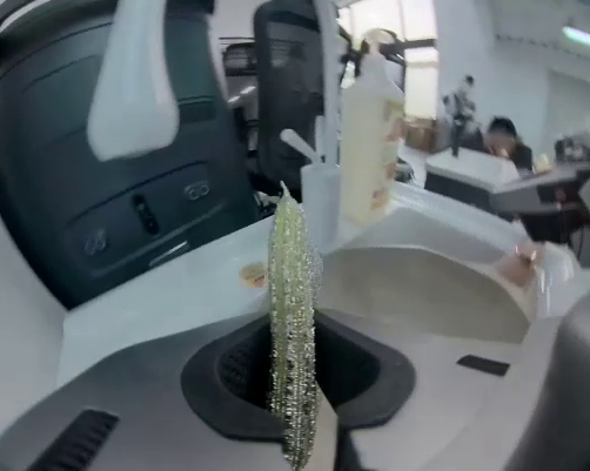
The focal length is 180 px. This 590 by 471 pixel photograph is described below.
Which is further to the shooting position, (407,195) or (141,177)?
(407,195)

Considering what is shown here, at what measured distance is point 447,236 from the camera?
27.1 centimetres

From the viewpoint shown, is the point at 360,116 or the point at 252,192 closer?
the point at 360,116

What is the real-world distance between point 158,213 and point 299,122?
21.57 inches

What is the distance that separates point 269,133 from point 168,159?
0.368 m

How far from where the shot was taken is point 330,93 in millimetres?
167

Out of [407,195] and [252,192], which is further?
[252,192]

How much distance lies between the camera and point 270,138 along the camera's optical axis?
1.809 ft

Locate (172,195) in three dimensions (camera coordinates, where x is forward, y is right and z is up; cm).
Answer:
(30.6, -24.5, 7.8)

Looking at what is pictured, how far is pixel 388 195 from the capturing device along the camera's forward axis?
0.989ft

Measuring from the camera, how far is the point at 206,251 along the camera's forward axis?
0.252 m

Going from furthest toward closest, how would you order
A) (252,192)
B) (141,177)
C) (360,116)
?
1. (252,192)
2. (141,177)
3. (360,116)

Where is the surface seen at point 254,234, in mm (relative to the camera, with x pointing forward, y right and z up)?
(280, -65, 2)

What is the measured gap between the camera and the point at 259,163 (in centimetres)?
60.6

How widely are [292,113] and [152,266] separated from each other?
631 millimetres

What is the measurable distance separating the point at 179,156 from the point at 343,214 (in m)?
0.334

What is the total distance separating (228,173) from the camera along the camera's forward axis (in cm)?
38.8

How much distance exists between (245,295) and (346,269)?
14.5 cm

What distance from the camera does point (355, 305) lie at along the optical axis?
0.251 meters

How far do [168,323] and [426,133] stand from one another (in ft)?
15.050

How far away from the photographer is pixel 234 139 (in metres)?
0.377

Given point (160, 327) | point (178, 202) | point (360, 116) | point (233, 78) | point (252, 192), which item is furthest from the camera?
point (233, 78)

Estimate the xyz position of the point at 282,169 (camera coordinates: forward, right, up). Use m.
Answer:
(0.619, -0.045, 0.241)
